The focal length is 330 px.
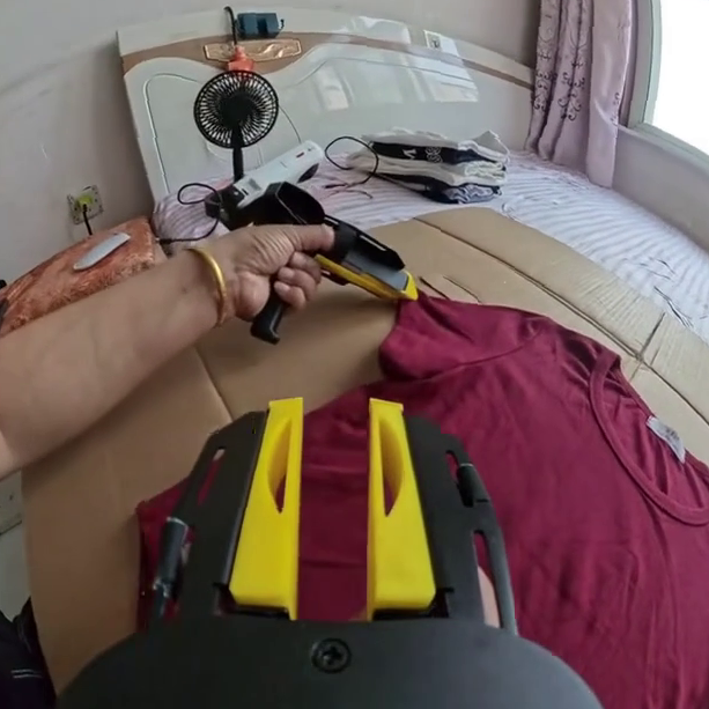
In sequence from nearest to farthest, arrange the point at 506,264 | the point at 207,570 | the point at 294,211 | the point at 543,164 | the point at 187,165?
the point at 207,570 < the point at 294,211 < the point at 506,264 < the point at 187,165 < the point at 543,164

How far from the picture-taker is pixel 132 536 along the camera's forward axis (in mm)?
172

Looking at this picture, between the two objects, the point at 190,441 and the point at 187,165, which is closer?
the point at 190,441

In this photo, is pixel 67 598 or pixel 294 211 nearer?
pixel 67 598

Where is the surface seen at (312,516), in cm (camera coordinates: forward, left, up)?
(18.7, 2.5, -10.1)

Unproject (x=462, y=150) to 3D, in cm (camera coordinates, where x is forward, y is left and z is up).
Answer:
(66.4, -25.1, 47.1)

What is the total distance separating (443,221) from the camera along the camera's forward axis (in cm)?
58.8

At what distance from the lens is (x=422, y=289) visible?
0.402 m

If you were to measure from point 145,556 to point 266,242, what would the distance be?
0.827 ft

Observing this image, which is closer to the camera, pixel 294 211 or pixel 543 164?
pixel 294 211

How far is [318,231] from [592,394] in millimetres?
301

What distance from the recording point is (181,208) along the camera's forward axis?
2.135 feet

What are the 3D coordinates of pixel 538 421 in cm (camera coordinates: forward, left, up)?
(25.0, -15.7, -5.2)

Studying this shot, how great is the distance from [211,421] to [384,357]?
15.4cm

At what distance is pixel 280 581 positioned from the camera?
0.054 metres

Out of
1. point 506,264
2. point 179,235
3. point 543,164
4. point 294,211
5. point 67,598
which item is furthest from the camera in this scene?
point 543,164

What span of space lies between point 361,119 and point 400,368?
1.012m

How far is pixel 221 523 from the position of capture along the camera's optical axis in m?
0.065

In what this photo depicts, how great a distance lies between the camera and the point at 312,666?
0.035 m

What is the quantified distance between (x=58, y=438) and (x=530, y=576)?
0.354 meters

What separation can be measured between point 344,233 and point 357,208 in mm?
385

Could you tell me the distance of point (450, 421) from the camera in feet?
0.804

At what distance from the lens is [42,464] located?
0.679ft
